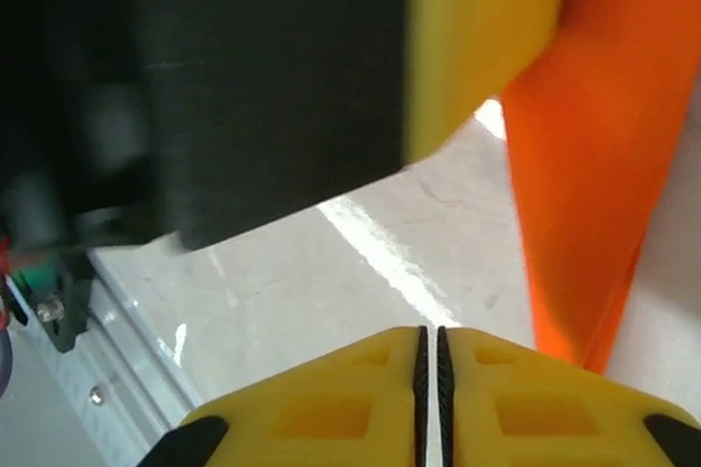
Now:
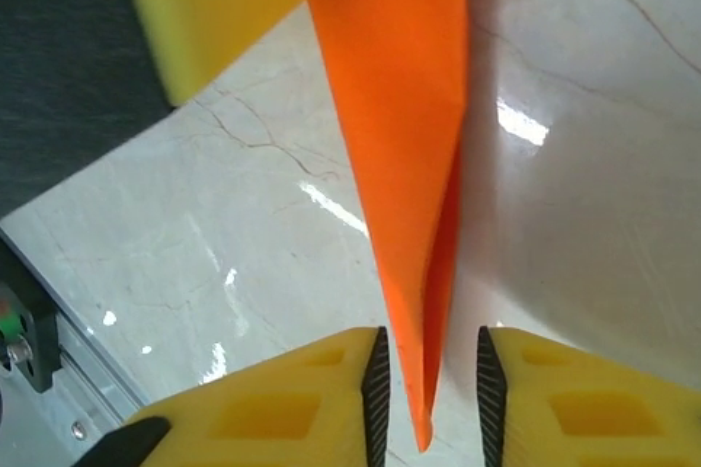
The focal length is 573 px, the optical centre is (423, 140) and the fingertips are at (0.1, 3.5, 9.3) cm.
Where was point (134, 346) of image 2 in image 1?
[180, 326]
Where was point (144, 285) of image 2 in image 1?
[208, 270]
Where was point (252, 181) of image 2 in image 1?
[365, 194]
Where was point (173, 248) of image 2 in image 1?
[253, 241]
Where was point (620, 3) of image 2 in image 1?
out of view
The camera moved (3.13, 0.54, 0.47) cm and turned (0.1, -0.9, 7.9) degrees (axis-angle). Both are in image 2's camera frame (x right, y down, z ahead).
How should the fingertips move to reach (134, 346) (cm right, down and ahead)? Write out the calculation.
Match in image 1: (180, 326)
Lens distortion: small
Corrected for the turn = (180, 326) rotated by (-0.1, 0.9, -7.9) degrees = (218, 357)
Parallax in x = 218 - 134 = 84 px
Pixels from centre = 218 - 423 = -205 px
Depth = (focal length · move right - pixels from centre · move ahead) / parallax = (573 · 3.13 - (-205) · 0.47) / 84 = (1793.49 - (-96.35)) / 84 = 1889.84 / 84 = 22.5 cm
Right of the camera ≈ -11.5 cm
Down from the camera ≈ 8.2 cm
From the fingertips = (right, down, depth) - fingertips = (-11.5, 8.2, 22.5) - (0.1, 3.5, 9.3) = (-11.6, 4.7, 13.2) cm
Would closing now pinch that exact spot? no
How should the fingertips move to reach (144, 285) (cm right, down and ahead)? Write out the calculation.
Match in image 1: (208, 270)
Lens distortion: small
Corrected for the turn = (208, 270) rotated by (-0.1, 0.9, -7.9) degrees = (238, 298)
Parallax in x = 238 - 144 = 94 px
Pixels from centre = 238 - 423 = -185 px
Depth = (focal length · move right - pixels from centre · move ahead) / parallax = (573 · 3.13 - (-185) · 0.47) / 94 = (1793.49 - (-86.95)) / 94 = 1880.44 / 94 = 20.0 cm
Right of the camera = (x - centre x) · depth / focal length = (144 - 423) · 20.0 / 573 = -9.7 cm
Down from the camera = (y - centre y) · depth / focal length = (285 - 140) · 20.0 / 573 = 5.1 cm
From the fingertips = (right, down, depth) - fingertips = (-9.7, 5.1, 20.0) - (0.1, 3.5, 9.3) = (-9.8, 1.6, 10.7) cm
Would closing now pinch that exact spot? no
